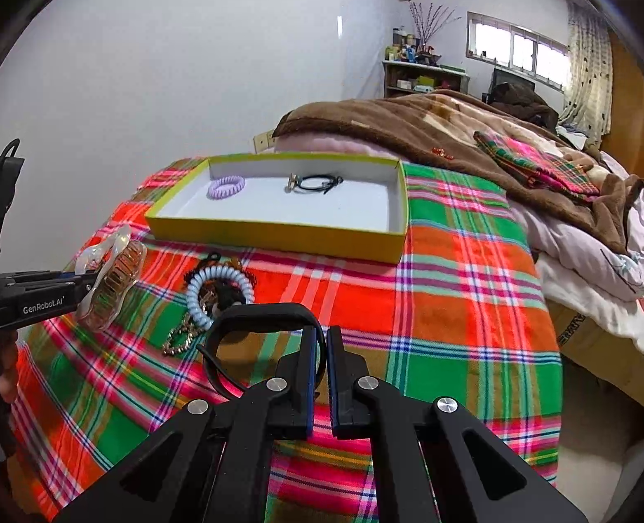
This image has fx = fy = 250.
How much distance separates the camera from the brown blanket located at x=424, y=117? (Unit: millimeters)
Approx. 580 mm
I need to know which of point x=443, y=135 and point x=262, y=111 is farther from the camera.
Point x=262, y=111
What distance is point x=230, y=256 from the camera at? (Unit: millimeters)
Approx. 226 mm
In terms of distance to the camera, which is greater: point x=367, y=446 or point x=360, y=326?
Point x=360, y=326
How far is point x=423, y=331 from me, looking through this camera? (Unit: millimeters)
Approx. 162 mm
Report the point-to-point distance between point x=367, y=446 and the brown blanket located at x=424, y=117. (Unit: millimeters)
Approx. 732 mm
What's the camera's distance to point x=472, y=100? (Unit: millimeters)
Approx. 1181 mm
